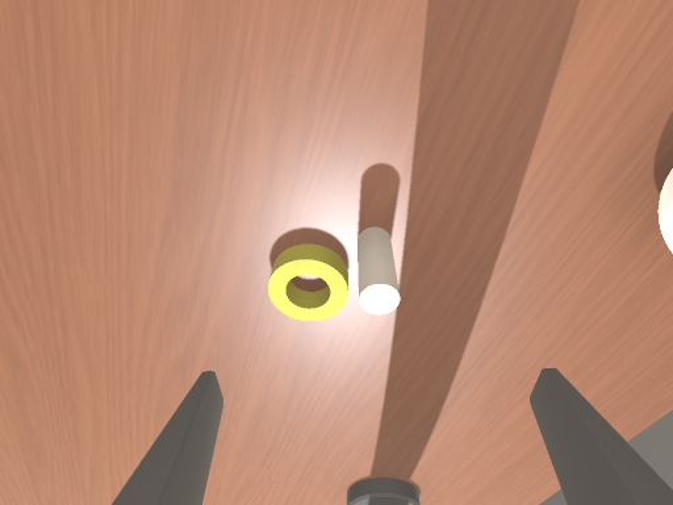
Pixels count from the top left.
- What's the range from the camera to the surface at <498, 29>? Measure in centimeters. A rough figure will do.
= 20
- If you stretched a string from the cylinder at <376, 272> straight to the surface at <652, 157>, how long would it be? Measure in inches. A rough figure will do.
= 7
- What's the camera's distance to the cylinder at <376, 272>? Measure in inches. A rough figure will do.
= 9
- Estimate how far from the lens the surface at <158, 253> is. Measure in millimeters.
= 284
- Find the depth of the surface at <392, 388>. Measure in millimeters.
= 365
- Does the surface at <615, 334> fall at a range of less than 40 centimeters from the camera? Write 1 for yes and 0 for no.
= 1
